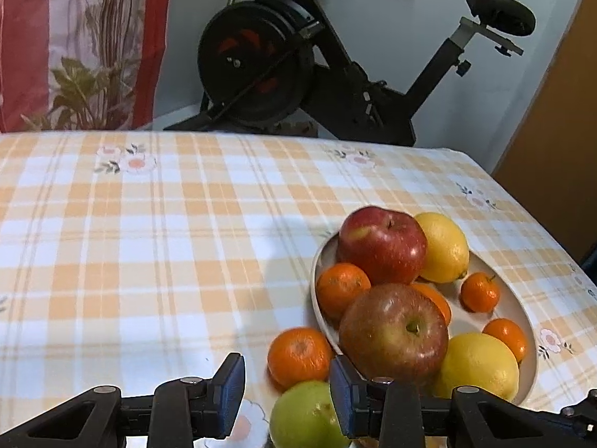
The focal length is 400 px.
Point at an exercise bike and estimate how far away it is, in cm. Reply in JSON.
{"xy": [259, 71], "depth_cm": 121.6}
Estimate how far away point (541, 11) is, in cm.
87.6
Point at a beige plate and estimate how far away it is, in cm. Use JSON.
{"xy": [464, 321], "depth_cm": 30.3}
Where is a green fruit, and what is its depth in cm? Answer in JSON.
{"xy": [306, 435], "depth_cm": 17.5}
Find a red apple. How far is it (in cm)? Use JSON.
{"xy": [385, 242], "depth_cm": 26.4}
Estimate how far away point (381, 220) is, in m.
0.274
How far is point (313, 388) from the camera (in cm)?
18.6
